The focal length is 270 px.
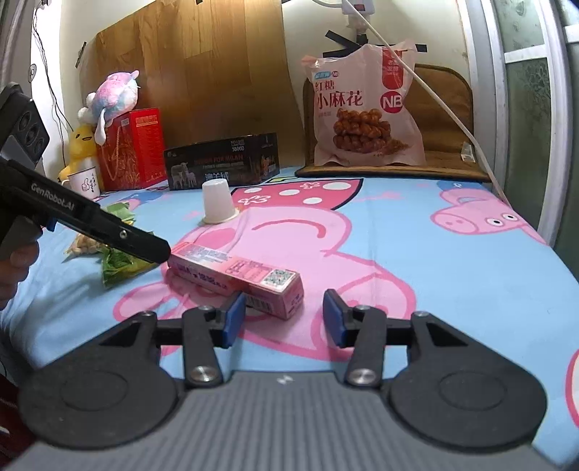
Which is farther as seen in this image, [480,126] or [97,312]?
[480,126]

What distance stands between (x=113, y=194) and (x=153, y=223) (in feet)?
1.243

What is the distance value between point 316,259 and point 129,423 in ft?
0.599

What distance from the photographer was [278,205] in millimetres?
329

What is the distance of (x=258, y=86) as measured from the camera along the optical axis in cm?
53.8

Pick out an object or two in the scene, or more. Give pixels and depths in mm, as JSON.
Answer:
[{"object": "red box", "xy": [134, 149], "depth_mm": 558}, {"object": "large pink snack bag", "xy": [366, 105], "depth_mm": 423}]

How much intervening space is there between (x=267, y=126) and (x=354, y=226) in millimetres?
425

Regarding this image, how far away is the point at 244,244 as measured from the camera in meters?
0.248

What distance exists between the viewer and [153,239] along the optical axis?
173 mm

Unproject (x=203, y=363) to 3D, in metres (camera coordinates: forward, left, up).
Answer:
(0.062, 0.020, -0.034)

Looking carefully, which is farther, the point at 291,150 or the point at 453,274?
the point at 291,150

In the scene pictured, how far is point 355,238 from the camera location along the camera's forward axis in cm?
22.9

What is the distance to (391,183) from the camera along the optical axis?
14.28 inches

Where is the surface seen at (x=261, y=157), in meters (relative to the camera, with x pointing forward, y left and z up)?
(0.453, 0.037, 0.129)

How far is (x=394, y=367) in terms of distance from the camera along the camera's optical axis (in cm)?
11.3

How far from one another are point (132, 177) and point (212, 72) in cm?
32.6

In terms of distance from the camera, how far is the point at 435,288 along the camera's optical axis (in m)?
0.155

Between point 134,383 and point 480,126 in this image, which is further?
point 480,126
